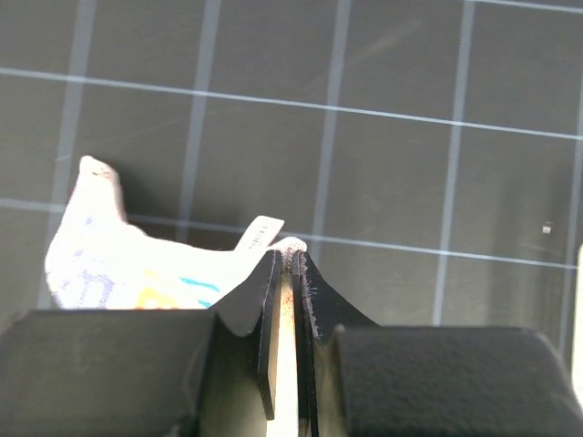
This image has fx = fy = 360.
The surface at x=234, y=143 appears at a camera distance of 29.1 cm.
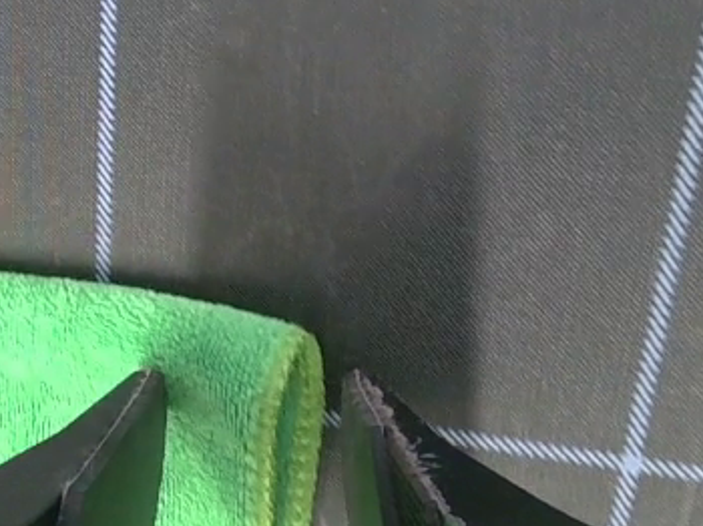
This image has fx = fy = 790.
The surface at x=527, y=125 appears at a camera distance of 14.0 cm.
